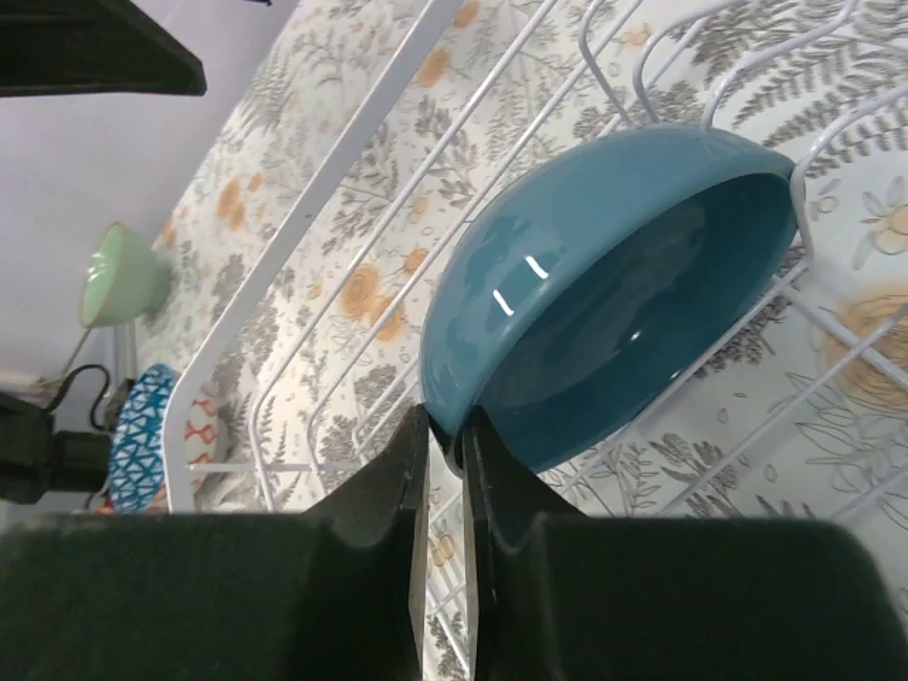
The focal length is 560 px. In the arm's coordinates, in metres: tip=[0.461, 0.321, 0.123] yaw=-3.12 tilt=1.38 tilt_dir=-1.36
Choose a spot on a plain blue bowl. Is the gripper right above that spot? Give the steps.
Plain blue bowl: pixel (647, 247)
Going straight down, the gripper lands at: (581, 457)
Error right in the image ≈ 0.043 m
Error up in the image ≈ 0.056 m
Image right, in the arm's axes = (cos(yaw), sin(yaw)) = (cos(-3.12), sin(-3.12)) = (-1.000, -0.022)
Image up, in the arm's axes = (-sin(yaw), cos(yaw)) = (0.022, -1.000)
Move = error right × image right + error up × image up = 0.043 × (-1.000, -0.022) + 0.056 × (0.022, -1.000) = (-0.042, -0.057) m
Target = tip + move = (0.461, 0.321) + (-0.042, -0.057) = (0.419, 0.264) m
Distance to move = √((-0.042)² + (-0.057)²) = 0.071 m
Lined up (within 0.02 m)? 0.071 ≥ 0.02, so no
